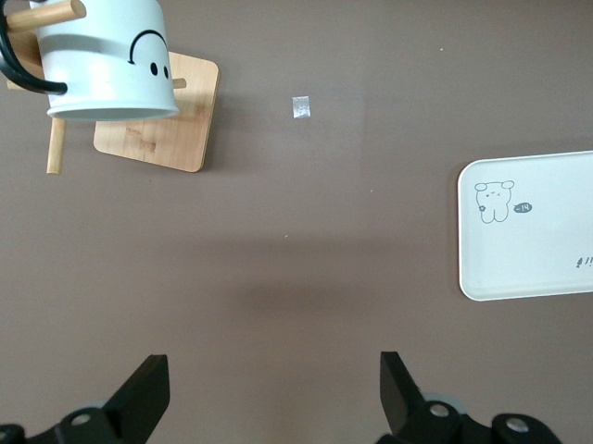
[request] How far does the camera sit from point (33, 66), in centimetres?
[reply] around 27 cm
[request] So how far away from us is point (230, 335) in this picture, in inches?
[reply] around 23 in
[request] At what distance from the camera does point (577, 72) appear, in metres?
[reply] around 0.51 m
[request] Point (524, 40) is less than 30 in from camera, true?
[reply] yes
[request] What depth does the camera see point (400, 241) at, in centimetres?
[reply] around 55 cm
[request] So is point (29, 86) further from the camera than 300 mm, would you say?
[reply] no
